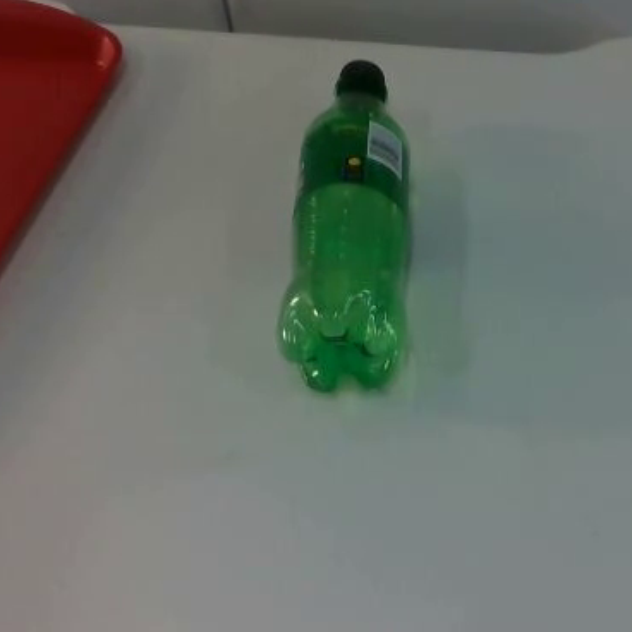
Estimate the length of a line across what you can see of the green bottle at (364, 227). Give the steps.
Real size ≈ 5.9 cm
Edge pixels: (294, 223), (409, 230)
Size in the image = √((409 - 294)² + (230 - 223)²) = 115 px
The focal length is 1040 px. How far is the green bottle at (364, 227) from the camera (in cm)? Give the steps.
Distance from the camera = focal length · real size / size in the image = 1040 · 5.9 / 115 = 53.4 cm
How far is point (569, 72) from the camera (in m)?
0.703
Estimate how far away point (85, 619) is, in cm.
44.2
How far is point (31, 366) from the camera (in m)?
0.540
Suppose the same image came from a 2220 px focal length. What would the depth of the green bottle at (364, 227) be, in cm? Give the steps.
Distance from the camera = focal length · real size / size in the image = 2220 · 5.9 / 115 = 113.9 cm
